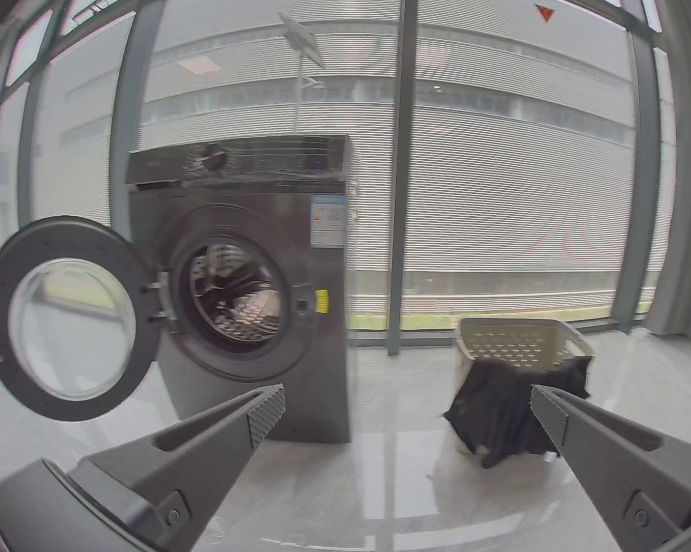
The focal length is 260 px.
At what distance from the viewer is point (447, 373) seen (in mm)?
1049

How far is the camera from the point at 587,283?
3.803 feet

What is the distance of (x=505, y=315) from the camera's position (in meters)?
1.267

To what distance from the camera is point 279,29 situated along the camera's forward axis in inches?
38.51

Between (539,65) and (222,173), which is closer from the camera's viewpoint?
(222,173)

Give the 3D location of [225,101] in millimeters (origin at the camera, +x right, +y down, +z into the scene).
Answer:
(-627, -831, 1118)

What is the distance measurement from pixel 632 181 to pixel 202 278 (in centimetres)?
216.2

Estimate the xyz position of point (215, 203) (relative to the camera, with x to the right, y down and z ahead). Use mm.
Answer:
(-295, -156, 563)

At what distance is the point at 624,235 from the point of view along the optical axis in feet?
3.404

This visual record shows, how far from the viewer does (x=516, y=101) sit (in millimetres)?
933

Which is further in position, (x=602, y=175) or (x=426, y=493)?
(x=602, y=175)

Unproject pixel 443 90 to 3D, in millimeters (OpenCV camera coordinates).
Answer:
(414, -847, 972)

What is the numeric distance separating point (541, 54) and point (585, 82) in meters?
0.316

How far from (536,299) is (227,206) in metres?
1.499

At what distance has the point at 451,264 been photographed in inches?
47.88

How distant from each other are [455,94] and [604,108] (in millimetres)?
938

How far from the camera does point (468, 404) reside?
543 millimetres

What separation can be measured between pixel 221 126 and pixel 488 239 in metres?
1.435

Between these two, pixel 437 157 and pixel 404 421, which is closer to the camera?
pixel 404 421

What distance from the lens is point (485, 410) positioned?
521mm

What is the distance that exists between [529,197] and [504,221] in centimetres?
19.1
